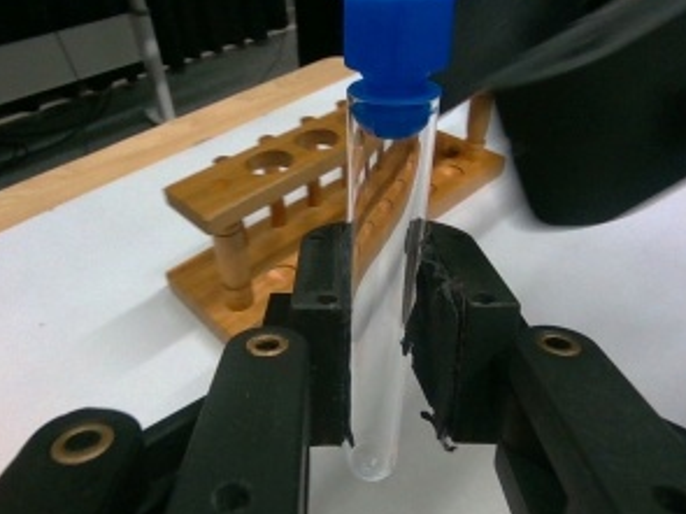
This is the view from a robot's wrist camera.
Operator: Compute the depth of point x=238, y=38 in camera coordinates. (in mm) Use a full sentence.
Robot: Point x=238, y=38 lies at roughly 2383 mm from the camera.
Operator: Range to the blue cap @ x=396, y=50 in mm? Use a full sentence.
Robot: The blue cap @ x=396, y=50 appears at a camera distance of 61 mm.
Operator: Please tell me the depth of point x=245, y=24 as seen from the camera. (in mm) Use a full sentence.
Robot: The camera sees point x=245, y=24 at a depth of 2384 mm.
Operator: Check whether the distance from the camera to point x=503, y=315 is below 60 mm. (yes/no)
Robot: No.
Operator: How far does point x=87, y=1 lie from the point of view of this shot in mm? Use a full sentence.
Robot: Point x=87, y=1 lies at roughly 1749 mm from the camera.
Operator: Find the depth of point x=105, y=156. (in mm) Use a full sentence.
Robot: The distance from the camera to point x=105, y=156 is 454 mm.
